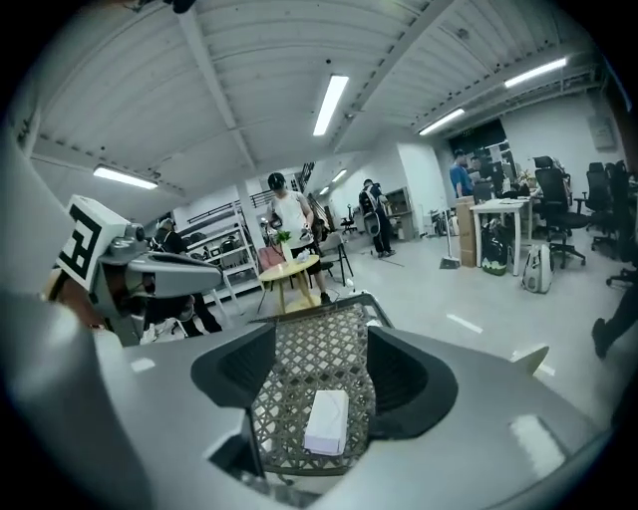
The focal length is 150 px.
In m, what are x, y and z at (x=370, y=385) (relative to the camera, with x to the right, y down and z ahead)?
(0.110, 0.294, 0.260)

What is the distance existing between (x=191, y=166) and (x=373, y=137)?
4.275 meters

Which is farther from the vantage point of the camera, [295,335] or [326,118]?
[326,118]

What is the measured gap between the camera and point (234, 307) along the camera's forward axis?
2.566 metres

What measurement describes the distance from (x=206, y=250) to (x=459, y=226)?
4.501 meters

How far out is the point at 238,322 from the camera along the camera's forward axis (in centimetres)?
200.5

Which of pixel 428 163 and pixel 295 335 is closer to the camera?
pixel 295 335

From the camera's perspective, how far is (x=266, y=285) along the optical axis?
131.47 inches

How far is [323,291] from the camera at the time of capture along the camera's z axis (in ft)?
6.270

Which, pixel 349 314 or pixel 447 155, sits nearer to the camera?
pixel 349 314

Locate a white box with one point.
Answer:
[326, 421]

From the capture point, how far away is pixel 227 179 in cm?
317.5

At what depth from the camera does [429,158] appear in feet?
10.014

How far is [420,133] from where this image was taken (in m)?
2.469

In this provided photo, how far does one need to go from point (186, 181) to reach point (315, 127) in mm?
3115

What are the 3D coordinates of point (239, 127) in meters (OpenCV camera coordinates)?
(-1.137, -1.771, 1.604)

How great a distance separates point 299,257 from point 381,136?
3.905m

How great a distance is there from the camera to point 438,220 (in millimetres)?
2925
